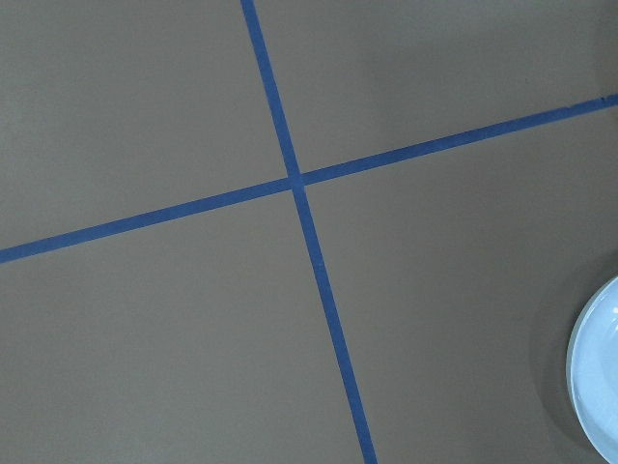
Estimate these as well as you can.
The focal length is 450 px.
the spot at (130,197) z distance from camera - 0.369m.
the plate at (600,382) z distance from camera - 0.378m.
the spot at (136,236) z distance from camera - 0.368m.
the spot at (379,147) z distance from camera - 0.383m.
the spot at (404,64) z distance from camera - 0.385m.
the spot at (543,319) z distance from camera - 0.388m.
